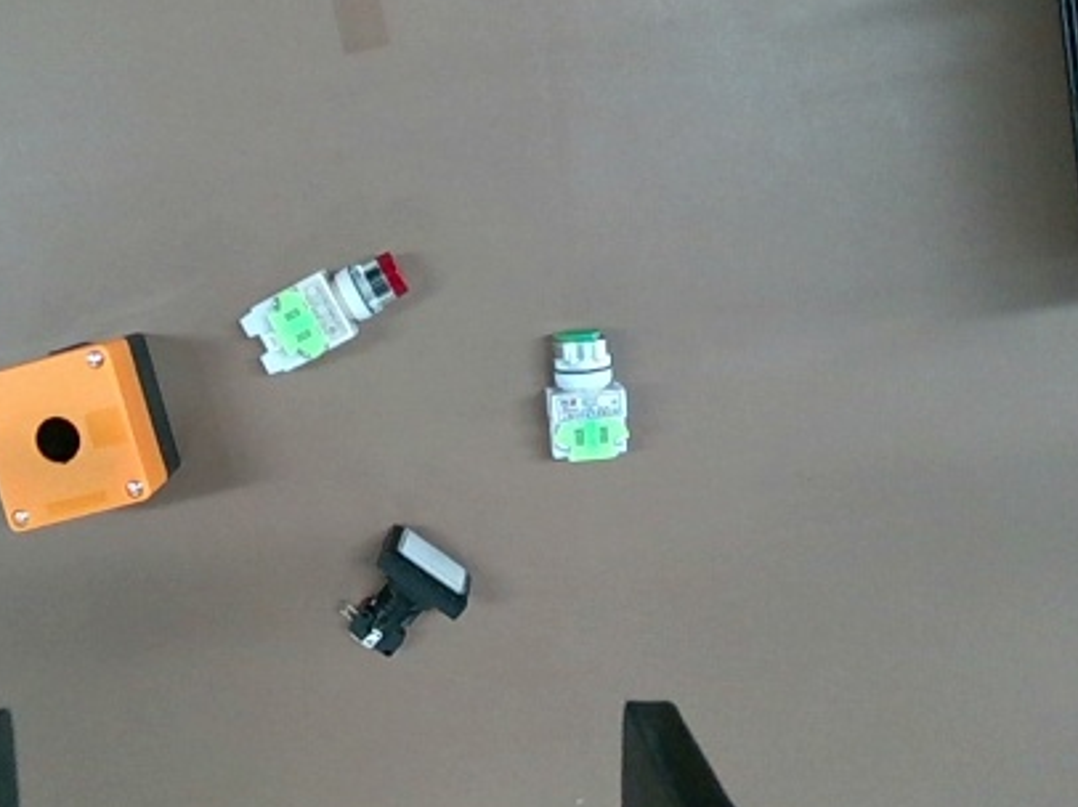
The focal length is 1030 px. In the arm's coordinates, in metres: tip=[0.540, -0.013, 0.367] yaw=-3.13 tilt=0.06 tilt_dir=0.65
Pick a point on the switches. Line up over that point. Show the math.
Switches: at (423, 572)
Going straight down, the gripper lands at: (404, 371)
Error right in the picture ≈ 0.009 m
Error up in the picture ≈ -0.098 m
Picture right, in the arm's axes = (cos(yaw), sin(yaw)) = (cos(-3.13), sin(-3.13)) = (-1.000, -0.012)
Picture up, in the arm's axes = (-sin(yaw), cos(yaw)) = (0.012, -1.000)
Move = error right * picture right + error up * picture up = 0.009 * (-1.000, -0.012) + (-0.098) * (0.012, -1.000) = (-0.010, 0.098) m
New position = tip + move = (0.540, -0.013) + (-0.010, 0.098) = (0.530, 0.085) m
Length of the move = sqrt((-0.010)^2 + 0.098^2) = 0.099 m
Already lined up (within 0.02 m)? 0.099 >= 0.02, so no
